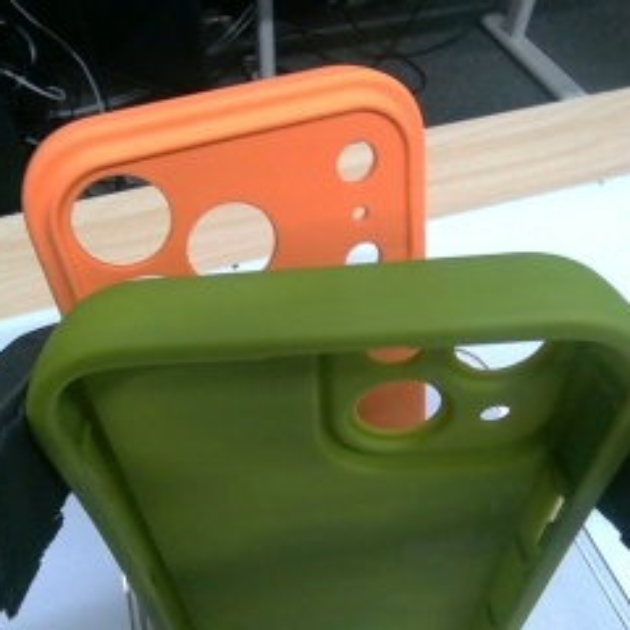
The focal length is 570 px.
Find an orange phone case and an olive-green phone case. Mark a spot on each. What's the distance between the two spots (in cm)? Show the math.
Orange phone case: pixel (240, 158), depth ≈ 10.0 cm
Olive-green phone case: pixel (266, 523), depth ≈ 9.6 cm
Gap in the image plane ≈ 6.3 cm
Depth gap = 10.0 − 9.6 = 0.4 cm
Total distance = √(gap in the image plane² + depth gap²) = √(6.3² + 0.4²) = 6.3 cm
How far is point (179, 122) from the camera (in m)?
0.096
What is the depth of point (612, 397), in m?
0.071
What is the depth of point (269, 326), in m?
0.063
